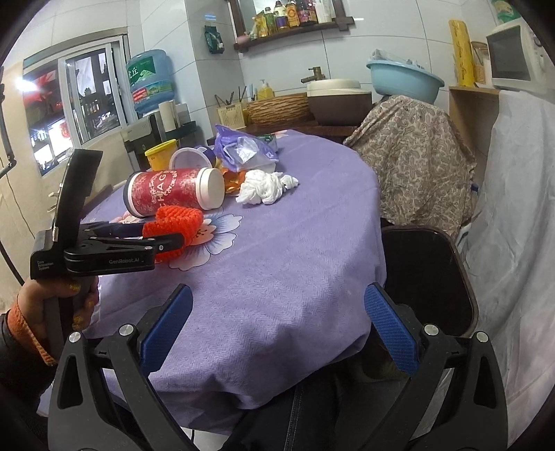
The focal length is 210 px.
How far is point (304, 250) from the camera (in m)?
0.21
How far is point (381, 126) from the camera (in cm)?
64.1
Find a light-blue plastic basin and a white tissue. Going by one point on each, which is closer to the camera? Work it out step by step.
Light-blue plastic basin: at (392, 78), depth: about 58.1 cm
White tissue: at (261, 187), depth: about 29.2 cm
Comparison: 29.2 < 58.1
Closer: white tissue
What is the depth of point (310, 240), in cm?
22.2
